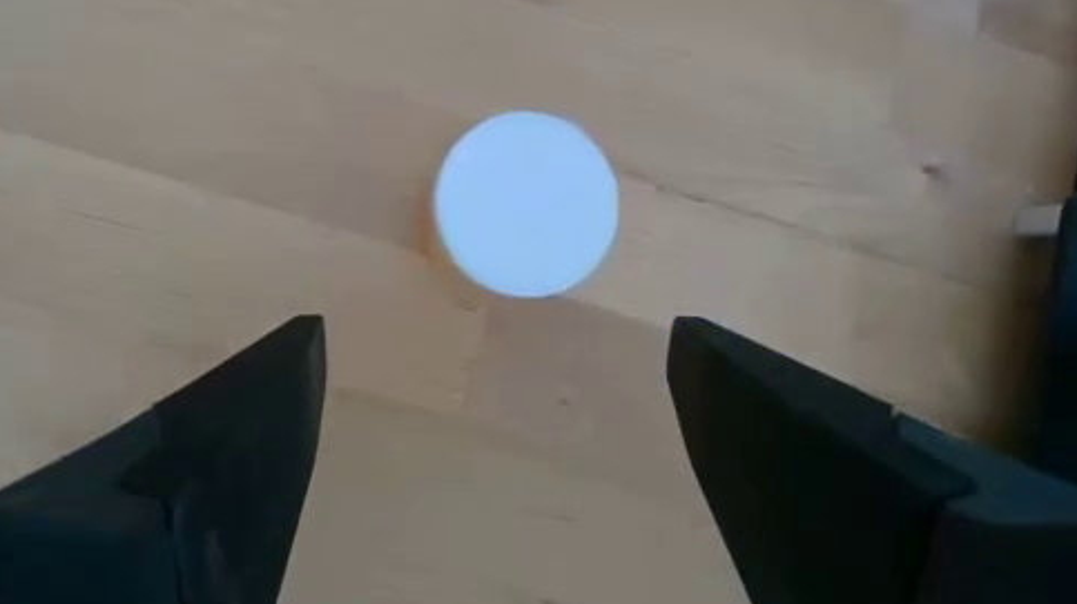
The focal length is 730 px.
i need the depth for the orange bottle
Use cm. Answer: 17 cm
From this photo, how wide is the orange bottle? Use cm. Answer: 4 cm
